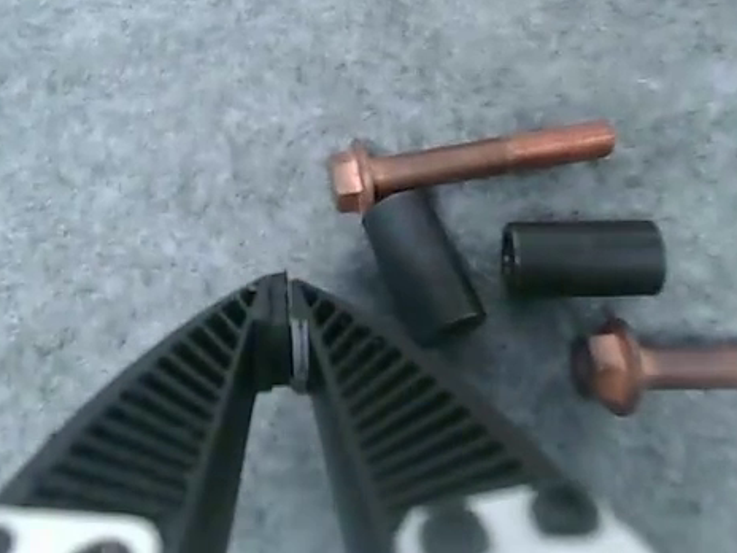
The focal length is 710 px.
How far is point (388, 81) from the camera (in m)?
0.21
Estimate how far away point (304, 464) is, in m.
0.16
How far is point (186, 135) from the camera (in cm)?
20.3
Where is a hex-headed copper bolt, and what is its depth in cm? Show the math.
Pixel: (364, 177)
Endpoints: (330, 183), (601, 120)
Apparent size = √((601 − 330)² + (183 − 120)²) = 278 px
Physical size ≈ 7.4 cm
Distance from the camera = focal length × physical size ÷ apparent size = 710 × 7.4 ÷ 278 = 18.9 cm
